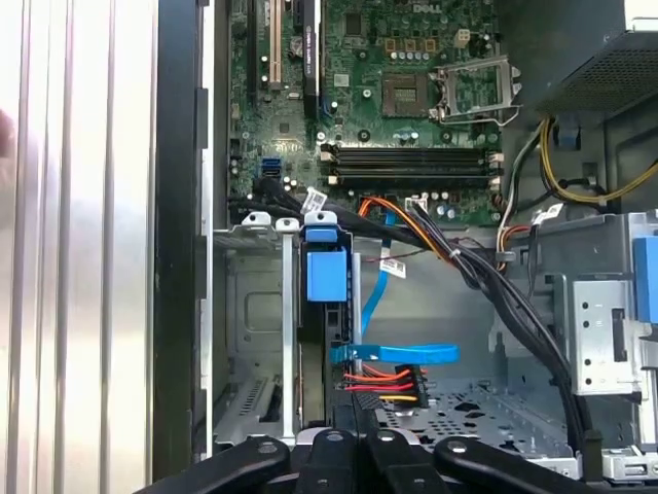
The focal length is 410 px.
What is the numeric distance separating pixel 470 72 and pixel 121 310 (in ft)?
1.25

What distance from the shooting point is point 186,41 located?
0.20 meters

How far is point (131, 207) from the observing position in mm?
370

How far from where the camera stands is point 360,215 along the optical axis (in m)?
0.29

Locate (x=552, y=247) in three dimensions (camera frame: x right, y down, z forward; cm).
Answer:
(16.2, -0.4, 29.1)

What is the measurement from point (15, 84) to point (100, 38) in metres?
0.09

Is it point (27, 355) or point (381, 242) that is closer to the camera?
point (381, 242)

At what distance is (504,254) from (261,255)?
0.21 metres

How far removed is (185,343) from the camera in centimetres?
19.6

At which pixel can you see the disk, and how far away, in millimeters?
(331, 339), 220 millimeters

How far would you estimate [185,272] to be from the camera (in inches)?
7.76

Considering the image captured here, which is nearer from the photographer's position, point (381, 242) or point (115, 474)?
point (381, 242)

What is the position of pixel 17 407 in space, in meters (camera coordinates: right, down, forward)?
(-0.273, 0.136, 0.355)

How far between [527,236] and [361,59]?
0.21 metres

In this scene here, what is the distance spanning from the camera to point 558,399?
291 mm

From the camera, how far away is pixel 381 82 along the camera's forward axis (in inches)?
14.48

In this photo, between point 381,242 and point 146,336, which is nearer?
point 381,242

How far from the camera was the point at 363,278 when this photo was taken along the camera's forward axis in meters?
0.36
